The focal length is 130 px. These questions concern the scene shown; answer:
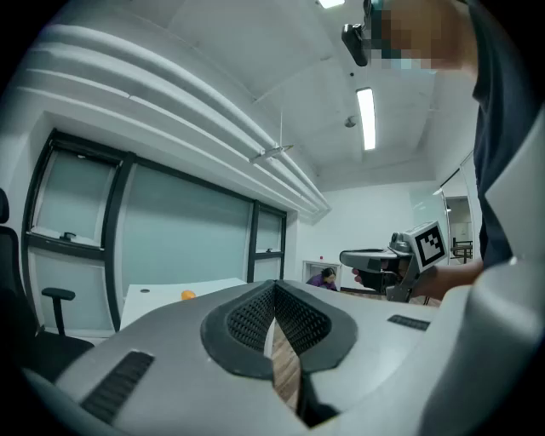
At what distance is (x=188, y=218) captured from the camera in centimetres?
131.3

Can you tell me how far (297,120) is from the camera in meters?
2.163

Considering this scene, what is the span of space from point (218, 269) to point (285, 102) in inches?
112.73

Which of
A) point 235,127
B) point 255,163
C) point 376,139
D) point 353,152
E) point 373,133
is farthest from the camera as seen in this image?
point 353,152

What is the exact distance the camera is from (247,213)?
2.069 meters

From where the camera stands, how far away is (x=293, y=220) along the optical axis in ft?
9.034

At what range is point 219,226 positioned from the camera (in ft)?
5.369

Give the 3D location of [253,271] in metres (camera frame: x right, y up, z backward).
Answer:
(-0.322, -0.856, -1.925)

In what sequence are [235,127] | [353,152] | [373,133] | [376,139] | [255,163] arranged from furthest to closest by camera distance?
[353,152] > [376,139] > [373,133] > [255,163] > [235,127]

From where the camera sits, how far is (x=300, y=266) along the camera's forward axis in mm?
2744

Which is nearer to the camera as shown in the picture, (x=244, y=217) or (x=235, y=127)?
(x=235, y=127)

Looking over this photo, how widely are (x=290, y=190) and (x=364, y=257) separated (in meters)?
2.137

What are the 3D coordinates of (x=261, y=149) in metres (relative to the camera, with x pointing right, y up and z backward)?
(-0.137, 0.731, -1.287)

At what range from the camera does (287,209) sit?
8.582 feet

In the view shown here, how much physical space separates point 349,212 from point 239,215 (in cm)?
269.8

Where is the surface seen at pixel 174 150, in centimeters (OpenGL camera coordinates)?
(-87.1, 59.1, -89.4)

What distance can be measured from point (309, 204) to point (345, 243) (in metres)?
1.335

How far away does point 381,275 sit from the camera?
0.194 m

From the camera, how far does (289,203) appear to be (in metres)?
2.450

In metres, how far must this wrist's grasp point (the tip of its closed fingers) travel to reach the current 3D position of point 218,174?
1.404

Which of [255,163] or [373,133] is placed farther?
[373,133]

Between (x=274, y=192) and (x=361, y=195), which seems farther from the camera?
(x=361, y=195)

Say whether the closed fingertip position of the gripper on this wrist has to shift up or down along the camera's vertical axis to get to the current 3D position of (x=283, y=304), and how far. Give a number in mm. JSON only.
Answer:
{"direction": "down", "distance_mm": 19}

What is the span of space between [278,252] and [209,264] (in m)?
1.428

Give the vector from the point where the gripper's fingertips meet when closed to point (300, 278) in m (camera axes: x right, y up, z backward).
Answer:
(0.596, -1.344, -2.636)

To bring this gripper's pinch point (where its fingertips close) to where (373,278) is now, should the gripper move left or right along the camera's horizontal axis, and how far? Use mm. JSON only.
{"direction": "right", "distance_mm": 193}

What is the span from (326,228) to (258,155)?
2720 mm
